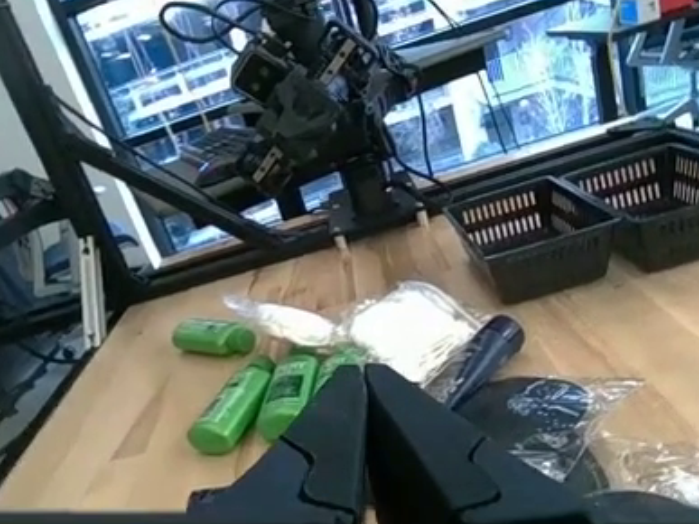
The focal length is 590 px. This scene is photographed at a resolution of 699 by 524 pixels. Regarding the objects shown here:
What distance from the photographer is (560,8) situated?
11.238ft

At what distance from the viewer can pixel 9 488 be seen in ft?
1.467

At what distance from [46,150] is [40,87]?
0.074 meters

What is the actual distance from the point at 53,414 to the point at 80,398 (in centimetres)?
2.9

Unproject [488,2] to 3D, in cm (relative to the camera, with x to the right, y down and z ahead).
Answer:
(79.6, -149.3, 347.8)

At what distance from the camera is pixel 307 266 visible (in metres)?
0.727

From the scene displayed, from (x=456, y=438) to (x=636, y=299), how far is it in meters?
0.430

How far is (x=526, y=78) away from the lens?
3.549 meters

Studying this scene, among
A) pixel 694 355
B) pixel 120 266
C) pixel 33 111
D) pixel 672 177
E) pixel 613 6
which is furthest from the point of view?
pixel 613 6

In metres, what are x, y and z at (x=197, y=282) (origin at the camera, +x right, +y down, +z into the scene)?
(-0.204, 0.028, 0.776)

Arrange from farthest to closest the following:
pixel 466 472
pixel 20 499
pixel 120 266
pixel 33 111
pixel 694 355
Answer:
pixel 120 266 > pixel 33 111 > pixel 20 499 > pixel 694 355 > pixel 466 472

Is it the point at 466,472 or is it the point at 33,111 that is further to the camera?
the point at 33,111

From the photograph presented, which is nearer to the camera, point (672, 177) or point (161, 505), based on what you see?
point (161, 505)

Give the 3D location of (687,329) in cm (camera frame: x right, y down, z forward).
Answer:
(22.5, 4.6, 40.1)

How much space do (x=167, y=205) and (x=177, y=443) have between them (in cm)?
38.4

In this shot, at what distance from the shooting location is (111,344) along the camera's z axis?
675 mm

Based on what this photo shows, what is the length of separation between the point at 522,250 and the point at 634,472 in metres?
0.207

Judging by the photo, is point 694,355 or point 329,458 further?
point 694,355

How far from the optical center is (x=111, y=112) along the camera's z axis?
3.578m

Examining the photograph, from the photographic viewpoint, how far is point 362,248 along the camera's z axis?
2.379 ft

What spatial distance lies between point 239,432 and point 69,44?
12.043 feet

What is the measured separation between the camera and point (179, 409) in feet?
1.613

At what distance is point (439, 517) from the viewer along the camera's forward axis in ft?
0.203
